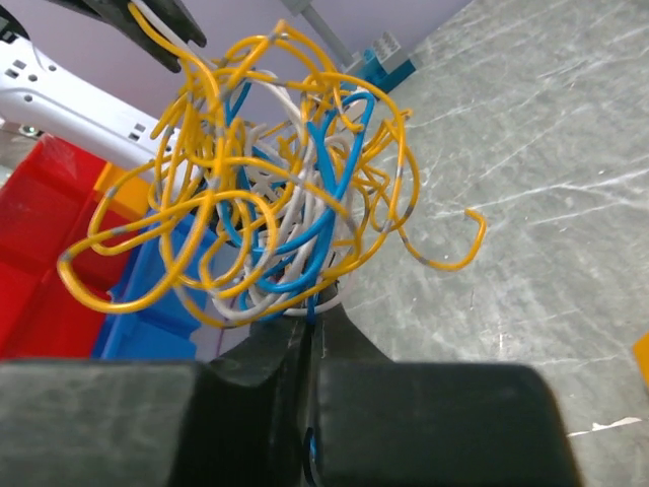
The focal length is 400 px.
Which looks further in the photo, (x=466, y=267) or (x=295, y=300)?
(x=466, y=267)

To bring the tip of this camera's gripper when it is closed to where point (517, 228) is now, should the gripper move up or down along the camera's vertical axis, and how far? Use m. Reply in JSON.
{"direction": "up", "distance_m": 0.028}

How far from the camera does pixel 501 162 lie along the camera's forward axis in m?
0.346

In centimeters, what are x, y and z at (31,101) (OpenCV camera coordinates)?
(-25.5, -11.9, 33.5)

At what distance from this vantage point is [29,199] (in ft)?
1.520

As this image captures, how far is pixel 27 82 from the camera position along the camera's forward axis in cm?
33.3

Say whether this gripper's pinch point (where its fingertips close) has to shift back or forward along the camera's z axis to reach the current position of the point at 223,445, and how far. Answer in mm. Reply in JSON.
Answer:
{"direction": "back", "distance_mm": 104}

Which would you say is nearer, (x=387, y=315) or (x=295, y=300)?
(x=295, y=300)

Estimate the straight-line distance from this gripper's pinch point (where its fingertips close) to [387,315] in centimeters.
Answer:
20.8

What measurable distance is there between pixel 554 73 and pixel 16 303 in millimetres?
567

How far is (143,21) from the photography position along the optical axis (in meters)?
0.091

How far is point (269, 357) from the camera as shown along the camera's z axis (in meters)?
0.079

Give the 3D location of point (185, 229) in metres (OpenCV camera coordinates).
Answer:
(-0.210, -0.017, 0.570)

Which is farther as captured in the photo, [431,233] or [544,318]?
[431,233]

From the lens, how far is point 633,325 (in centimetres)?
22.3

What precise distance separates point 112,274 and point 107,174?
15.3 centimetres

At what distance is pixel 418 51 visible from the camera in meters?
0.539

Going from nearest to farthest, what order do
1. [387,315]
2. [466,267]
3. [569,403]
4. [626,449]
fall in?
1. [626,449]
2. [569,403]
3. [466,267]
4. [387,315]

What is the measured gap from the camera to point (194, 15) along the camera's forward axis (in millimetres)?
547

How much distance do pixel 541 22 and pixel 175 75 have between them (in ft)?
1.591

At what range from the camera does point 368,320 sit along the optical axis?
14.07 inches

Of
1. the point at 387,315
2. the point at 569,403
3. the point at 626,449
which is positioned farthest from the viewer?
the point at 387,315

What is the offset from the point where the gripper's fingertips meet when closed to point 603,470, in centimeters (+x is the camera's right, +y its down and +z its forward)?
(14.4, 9.8, 5.1)

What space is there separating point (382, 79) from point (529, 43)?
7.17 inches

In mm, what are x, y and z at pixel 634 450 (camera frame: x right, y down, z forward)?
(151, 105, 197)

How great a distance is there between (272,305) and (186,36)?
0.241 ft

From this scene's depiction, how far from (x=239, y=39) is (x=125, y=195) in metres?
0.282
